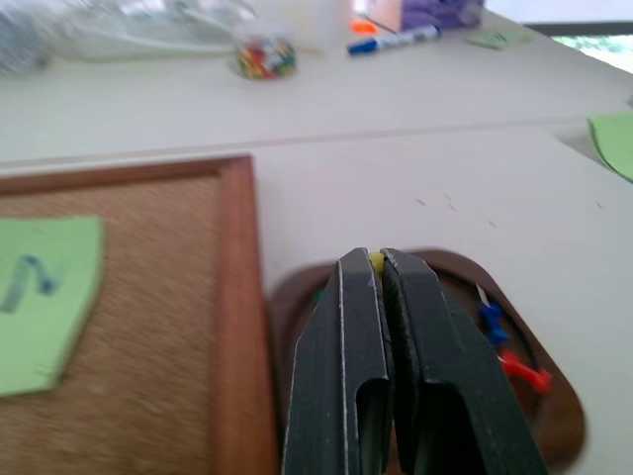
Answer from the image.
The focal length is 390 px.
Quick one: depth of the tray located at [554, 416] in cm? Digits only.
11.8
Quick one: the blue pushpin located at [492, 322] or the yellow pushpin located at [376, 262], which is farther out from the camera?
blue pushpin
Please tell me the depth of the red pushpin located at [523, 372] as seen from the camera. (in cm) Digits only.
12.5
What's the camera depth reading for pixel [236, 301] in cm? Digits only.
14.6
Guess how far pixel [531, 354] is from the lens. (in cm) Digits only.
13.5
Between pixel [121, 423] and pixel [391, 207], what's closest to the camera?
pixel [121, 423]
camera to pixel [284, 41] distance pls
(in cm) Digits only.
36.7
